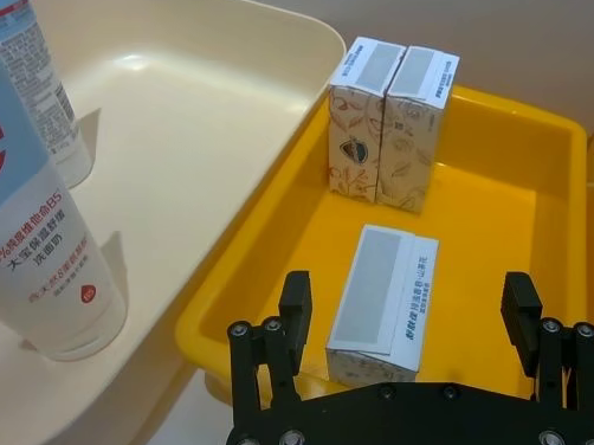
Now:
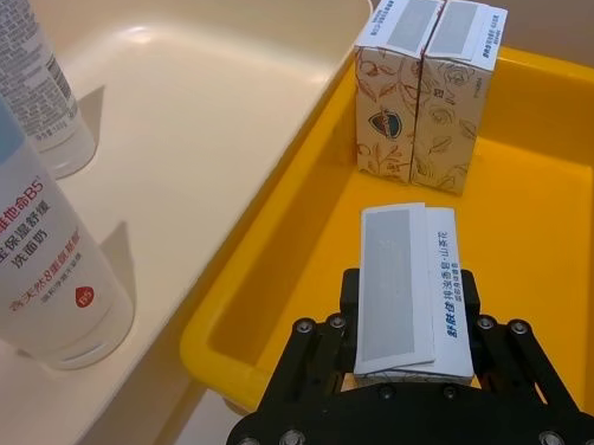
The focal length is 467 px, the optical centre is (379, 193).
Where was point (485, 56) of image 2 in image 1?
[438, 96]
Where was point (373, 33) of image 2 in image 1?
[344, 74]
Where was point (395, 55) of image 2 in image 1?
[362, 93]
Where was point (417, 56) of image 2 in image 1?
[380, 94]
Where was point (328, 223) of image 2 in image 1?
[302, 236]
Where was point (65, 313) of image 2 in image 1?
[71, 307]
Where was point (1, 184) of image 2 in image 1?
[30, 194]
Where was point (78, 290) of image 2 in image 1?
[83, 287]
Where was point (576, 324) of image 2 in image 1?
hidden
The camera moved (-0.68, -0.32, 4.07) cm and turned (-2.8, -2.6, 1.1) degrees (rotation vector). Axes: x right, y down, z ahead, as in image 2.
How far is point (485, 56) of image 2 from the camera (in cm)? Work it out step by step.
In image 1: (438, 96)
Lens distortion: small
With the camera's turn undone = (438, 96) rotated by (2.8, 2.6, -1.1) degrees = (458, 70)
Disparity in x = 458 - 485 = -27 px
Pixels from centre = 458 - 379 = 79 px
Depth = (focal length × move right - pixels from centre × move ahead) / disparity = (467 × (-0.68) - 79 × 4.07) / (-27) = (-317.56 - 321.53) / (-27) = -639.09 / (-27) = 23.7 cm
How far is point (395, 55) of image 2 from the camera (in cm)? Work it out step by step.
In image 1: (362, 93)
Lens distortion: small
With the camera's turn undone = (362, 93) rotated by (2.8, 2.6, -1.1) degrees = (381, 69)
Disparity in x = 381 - 395 = -14 px
Pixels from centre = 381 - 379 = 2 px
Depth = (focal length × move right - pixels from centre × move ahead) / disparity = (467 × (-0.68) - 2 × 4.07) / (-14) = (-317.56 - 8.14) / (-14) = -325.7 / (-14) = 23.3 cm
